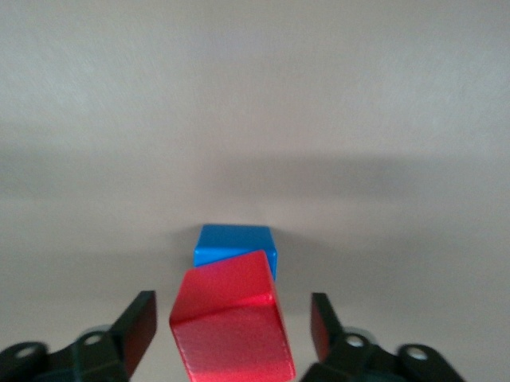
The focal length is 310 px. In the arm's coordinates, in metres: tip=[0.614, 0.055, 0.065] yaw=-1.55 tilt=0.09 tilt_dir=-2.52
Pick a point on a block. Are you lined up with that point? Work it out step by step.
Block: pixel (227, 328)
Spot straight below the gripper: (236, 304)
Offset right in the image ≈ -0.004 m
Offset up in the image ≈ 0.003 m
Image right, in the arm's axes = (cos(yaw), sin(yaw)) = (cos(-1.55), sin(-1.55)) = (0.021, -1.000)
Image up, in the arm's axes = (-sin(yaw), cos(yaw)) = (1.000, 0.021)
Move = offset right × image right + offset up × image up = -0.004 × (0.021, -1.000) + 0.003 × (1.000, 0.021) = (0.003, 0.004) m
New position = tip + move = (0.614, 0.055) + (0.003, 0.004) = (0.617, 0.059) m
Distance to move = √(0.003² + 0.004²) = 0.005 m
Lined up (within 0.02 m)? 0.005 < 0.02, so yes
